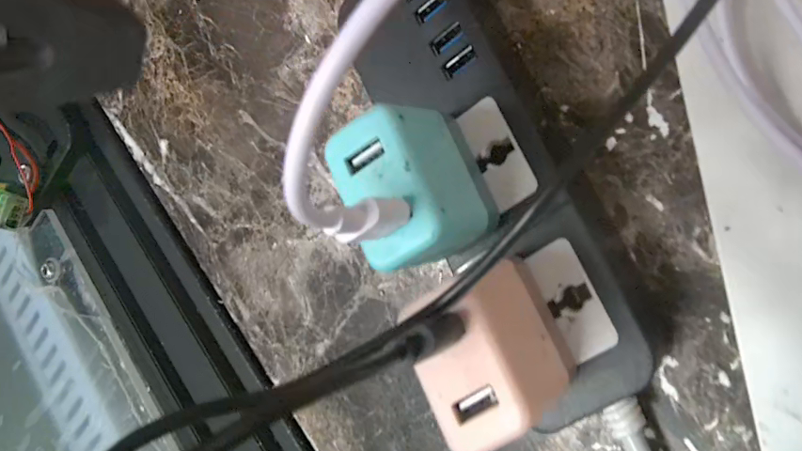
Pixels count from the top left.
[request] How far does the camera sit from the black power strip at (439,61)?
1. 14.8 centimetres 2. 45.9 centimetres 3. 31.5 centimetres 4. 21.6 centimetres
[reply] 4. 21.6 centimetres
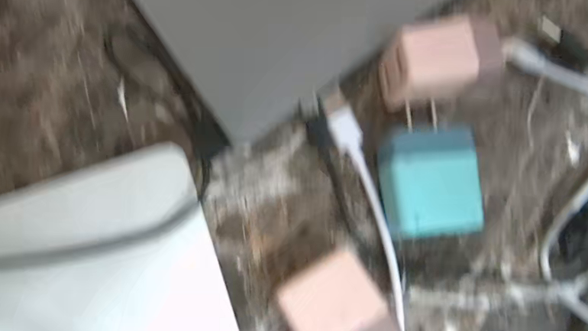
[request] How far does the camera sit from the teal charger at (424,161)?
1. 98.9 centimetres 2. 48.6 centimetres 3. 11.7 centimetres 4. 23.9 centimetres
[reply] 4. 23.9 centimetres
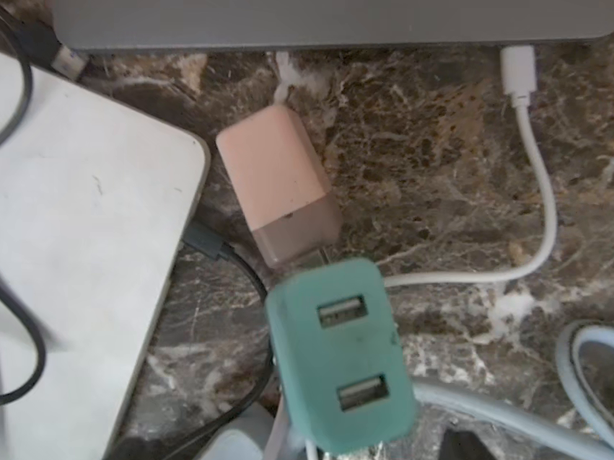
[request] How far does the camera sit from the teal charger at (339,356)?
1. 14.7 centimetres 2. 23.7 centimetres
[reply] 1. 14.7 centimetres
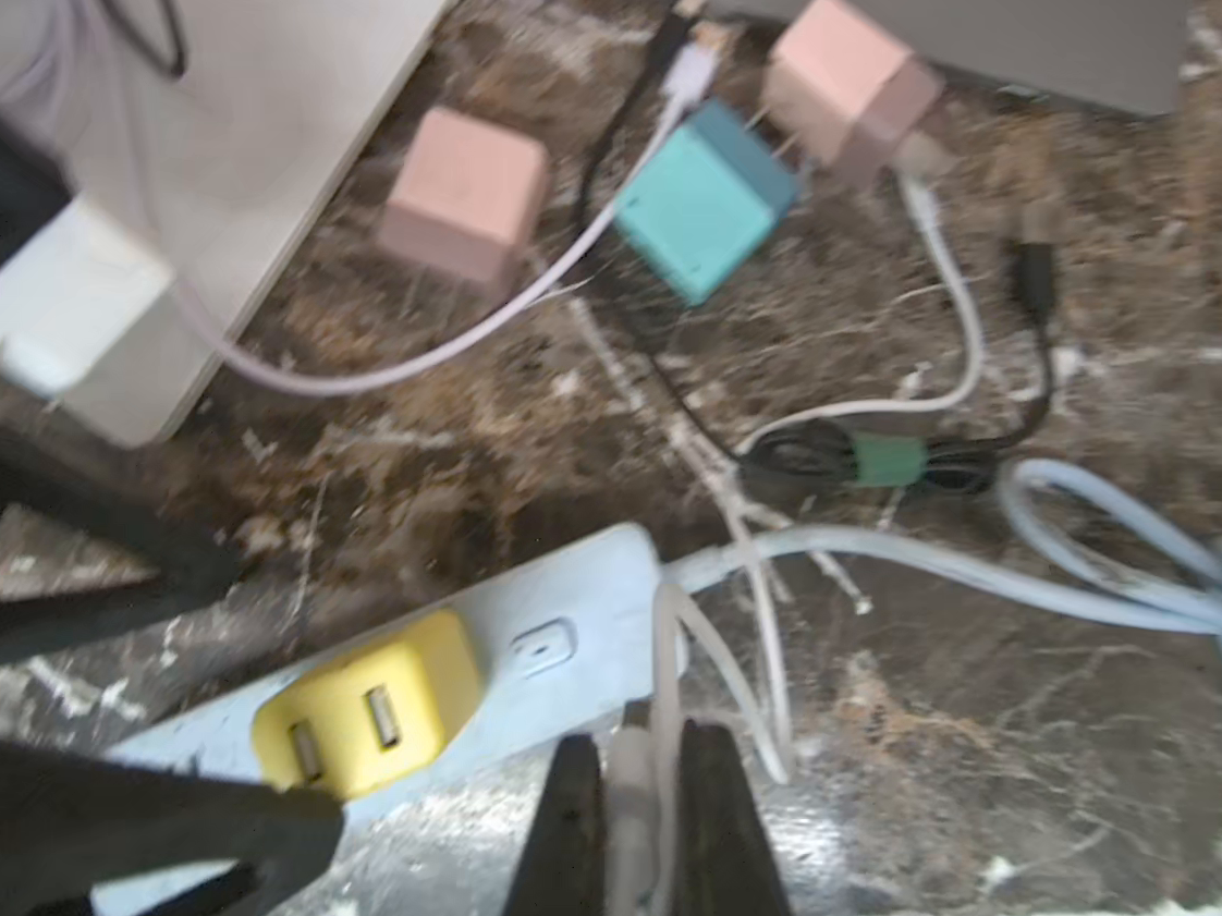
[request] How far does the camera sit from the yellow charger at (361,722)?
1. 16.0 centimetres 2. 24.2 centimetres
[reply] 1. 16.0 centimetres
